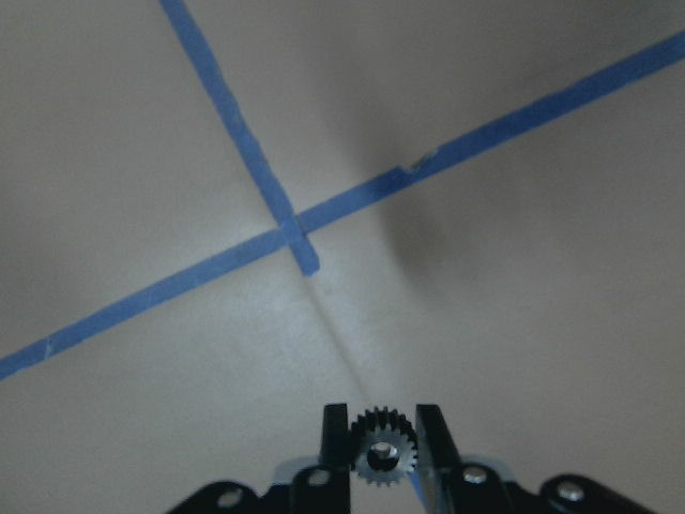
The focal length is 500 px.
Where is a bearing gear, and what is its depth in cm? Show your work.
Pixel: (383, 436)
Endpoints: (383, 409), (385, 483)
Apparent size = sqrt((385 - 383)^2 + (483 - 409)^2) = 74 px
Actual size ≈ 2.0 cm
Distance = focal length * actual size / apparent size = 500 * 2.0 / 74 = 13.5 cm
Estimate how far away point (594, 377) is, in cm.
22.8
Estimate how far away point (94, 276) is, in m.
0.23
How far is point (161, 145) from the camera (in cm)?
21.6
